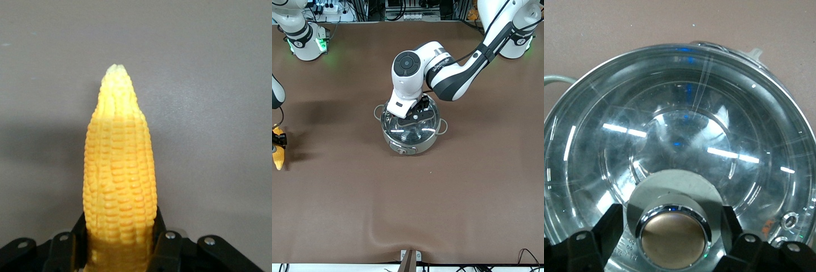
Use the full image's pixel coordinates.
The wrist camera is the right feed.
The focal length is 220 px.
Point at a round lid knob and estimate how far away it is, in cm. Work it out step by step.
Location: (672, 237)
Edge pixels: (651, 218), (695, 261)
Span in the image = √((695 − 651)² + (261 − 218)²) = 62 px
Physical span ≈ 3.7 cm
Depth = focal length × physical span / span in the image = 220 × 3.7 / 62 = 13.1 cm
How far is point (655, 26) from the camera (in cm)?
28.1
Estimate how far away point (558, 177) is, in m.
0.190
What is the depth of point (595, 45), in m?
0.289
